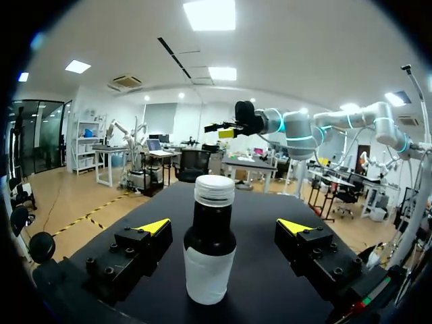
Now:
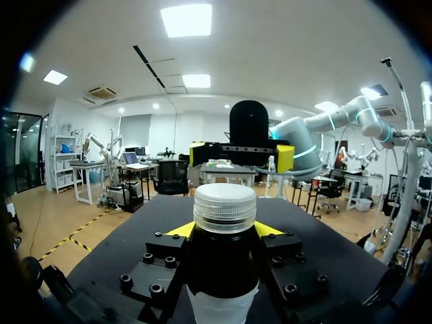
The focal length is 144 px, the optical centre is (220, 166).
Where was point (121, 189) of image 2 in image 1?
[142, 174]
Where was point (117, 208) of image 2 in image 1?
[136, 191]
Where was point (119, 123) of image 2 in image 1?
[144, 111]
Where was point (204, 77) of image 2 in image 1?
[230, 70]
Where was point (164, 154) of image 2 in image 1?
[187, 142]
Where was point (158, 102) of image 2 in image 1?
[184, 92]
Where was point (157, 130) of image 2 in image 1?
[182, 119]
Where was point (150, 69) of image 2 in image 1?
[176, 60]
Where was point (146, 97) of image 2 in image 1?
[171, 87]
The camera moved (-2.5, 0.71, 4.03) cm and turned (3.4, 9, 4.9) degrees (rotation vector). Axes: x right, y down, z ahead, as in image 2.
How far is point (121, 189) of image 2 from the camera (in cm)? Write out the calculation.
Same point in image 1: (142, 174)
Lens distortion: too large to triangulate
Depth ≈ 194.7 cm
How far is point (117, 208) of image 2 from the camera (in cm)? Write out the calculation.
Same point in image 1: (136, 191)
Lens distortion: too large to triangulate
Depth ≈ 186.1 cm
